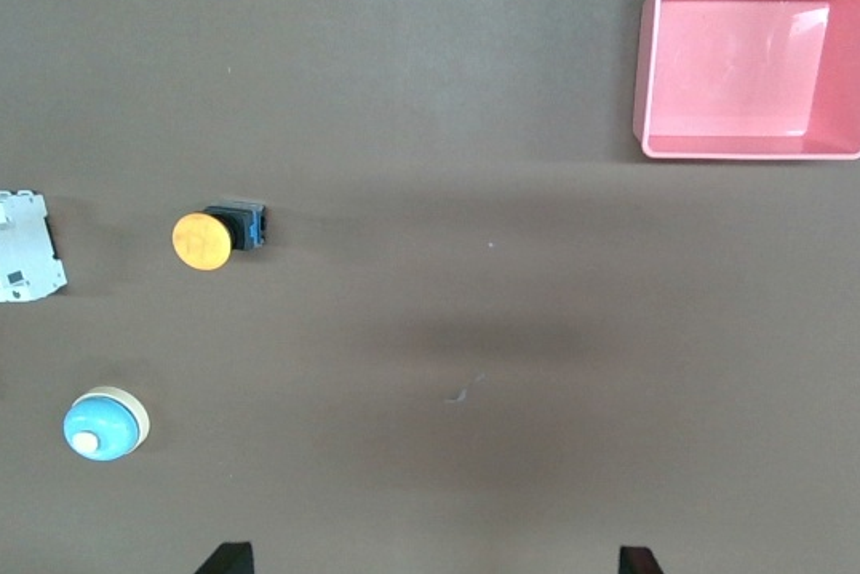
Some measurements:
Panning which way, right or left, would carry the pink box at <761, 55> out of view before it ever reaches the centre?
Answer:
left
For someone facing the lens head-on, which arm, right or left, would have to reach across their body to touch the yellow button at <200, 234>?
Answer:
left
